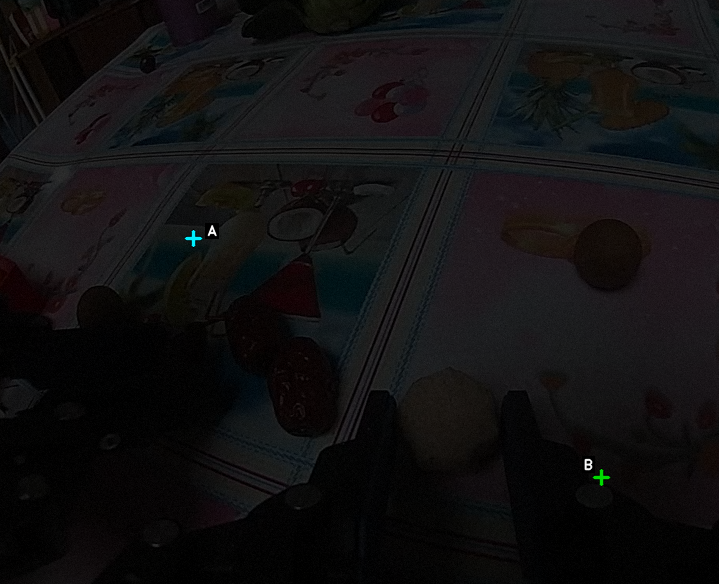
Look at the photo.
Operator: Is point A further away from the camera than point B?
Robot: yes
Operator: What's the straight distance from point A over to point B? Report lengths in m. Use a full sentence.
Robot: The distance separating point A and point B is roughly 0.190 m.
